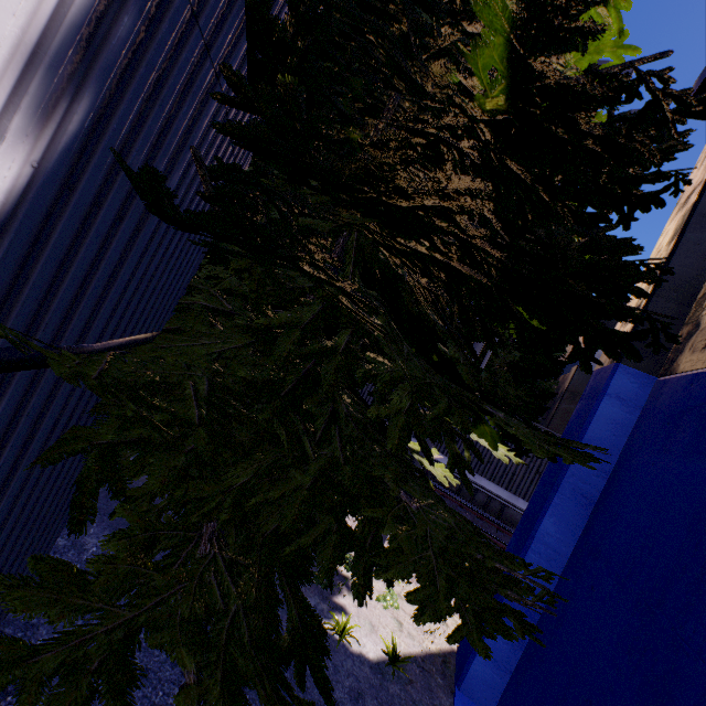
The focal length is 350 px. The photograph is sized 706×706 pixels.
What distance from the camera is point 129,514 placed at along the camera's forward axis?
2.09 meters

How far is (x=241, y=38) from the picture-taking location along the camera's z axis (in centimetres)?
201

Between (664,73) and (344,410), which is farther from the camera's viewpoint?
(344,410)

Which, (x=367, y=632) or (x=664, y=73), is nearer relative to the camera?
(x=664, y=73)

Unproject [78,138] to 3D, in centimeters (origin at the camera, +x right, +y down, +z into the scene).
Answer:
(-104, -82, 134)

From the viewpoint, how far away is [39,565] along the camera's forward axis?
1640 mm

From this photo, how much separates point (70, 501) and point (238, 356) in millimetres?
2071

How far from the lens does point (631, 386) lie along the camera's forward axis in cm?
482

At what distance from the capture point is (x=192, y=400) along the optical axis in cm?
223

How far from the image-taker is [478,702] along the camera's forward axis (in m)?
4.75

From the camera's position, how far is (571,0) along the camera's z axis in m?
1.84

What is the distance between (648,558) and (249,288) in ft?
14.3

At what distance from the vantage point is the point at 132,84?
4.79 feet

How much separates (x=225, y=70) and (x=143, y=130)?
0.47 metres

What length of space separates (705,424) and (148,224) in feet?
16.1

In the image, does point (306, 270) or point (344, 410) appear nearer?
point (306, 270)

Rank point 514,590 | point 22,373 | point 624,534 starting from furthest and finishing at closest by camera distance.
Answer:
point 624,534
point 514,590
point 22,373

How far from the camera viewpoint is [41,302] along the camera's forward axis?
1.55 metres

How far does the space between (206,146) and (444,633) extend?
24.7 feet

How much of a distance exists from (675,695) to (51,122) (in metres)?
4.52

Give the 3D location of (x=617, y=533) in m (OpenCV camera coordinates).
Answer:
(2.91, 1.99, 3.89)

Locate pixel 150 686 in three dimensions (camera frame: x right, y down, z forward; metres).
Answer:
(-1.83, 3.01, 3.19)

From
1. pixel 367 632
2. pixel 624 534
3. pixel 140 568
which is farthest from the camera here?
pixel 367 632
